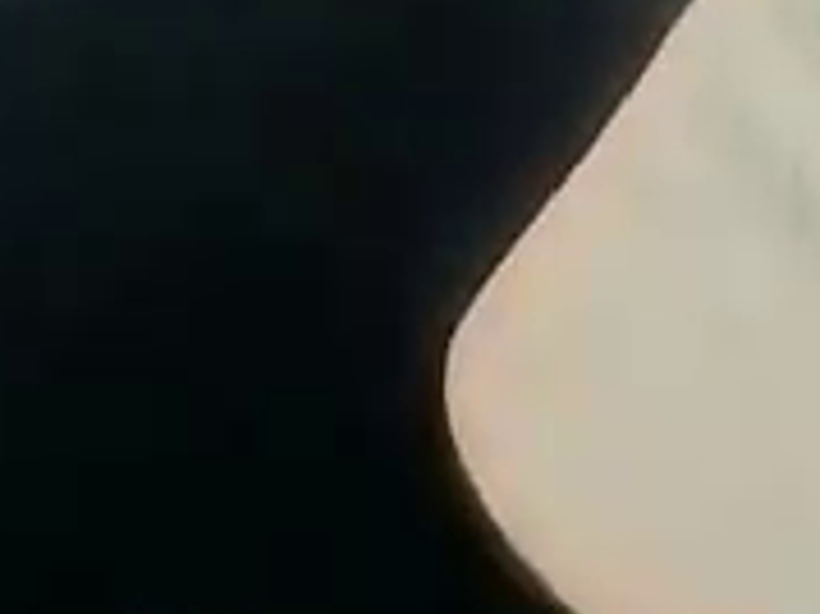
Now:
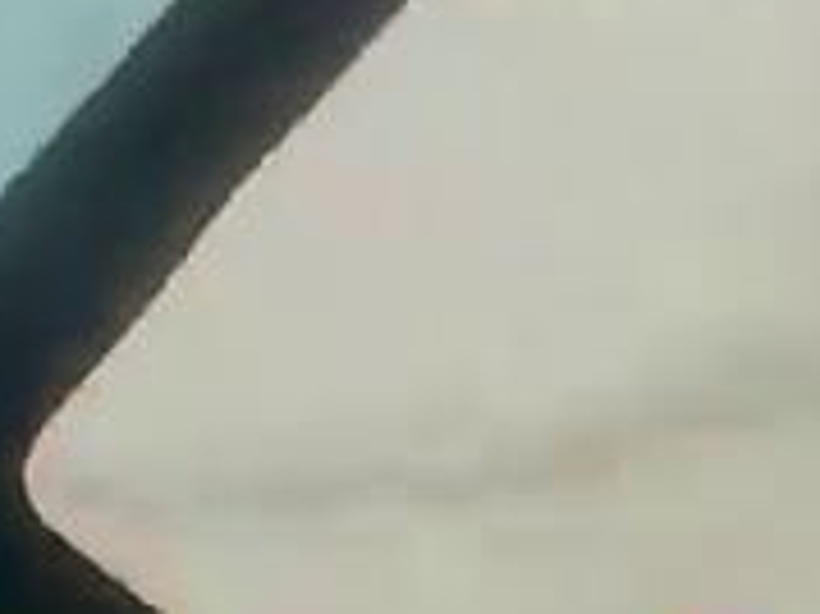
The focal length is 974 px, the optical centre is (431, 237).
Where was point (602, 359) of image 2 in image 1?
out of view
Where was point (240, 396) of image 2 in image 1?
[733, 313]
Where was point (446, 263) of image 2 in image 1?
out of view
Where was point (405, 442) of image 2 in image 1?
out of view
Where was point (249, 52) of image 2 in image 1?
out of view
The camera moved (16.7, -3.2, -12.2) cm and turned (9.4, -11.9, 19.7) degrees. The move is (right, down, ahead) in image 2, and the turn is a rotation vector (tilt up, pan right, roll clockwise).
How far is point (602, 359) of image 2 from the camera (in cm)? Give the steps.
In image 1: out of view, so can't triangulate
Depth by eye ~ 23.3 cm
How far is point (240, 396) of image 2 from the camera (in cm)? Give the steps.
In image 1: (733, 313)
Lens distortion: too large to triangulate
Depth by eye ~ 29.6 cm
